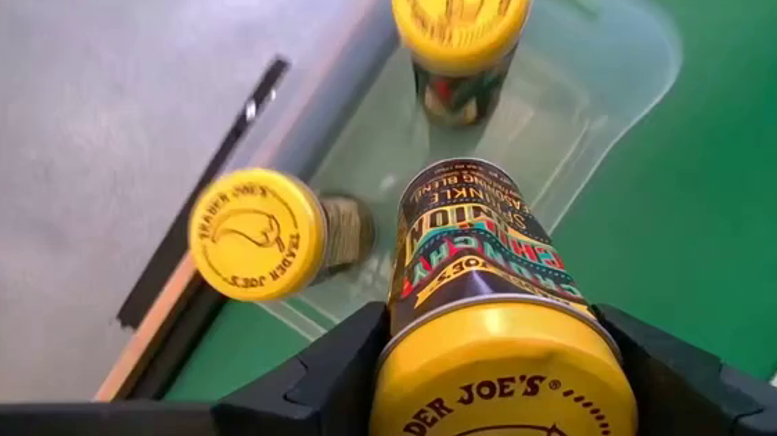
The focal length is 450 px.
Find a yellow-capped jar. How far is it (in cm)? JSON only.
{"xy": [460, 28], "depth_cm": 15.1}
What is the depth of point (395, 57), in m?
0.262
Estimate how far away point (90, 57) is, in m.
0.800
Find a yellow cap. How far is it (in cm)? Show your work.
Location: (256, 230)
Edge pixels: (189, 234), (324, 234)
Size in pixels = 324 − 189 = 135 px
True size ≈ 4.8 cm
Depth = focal length × true size / size in pixels = 450 × 4.8 / 135 = 16.0 cm
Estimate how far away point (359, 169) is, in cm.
26.8
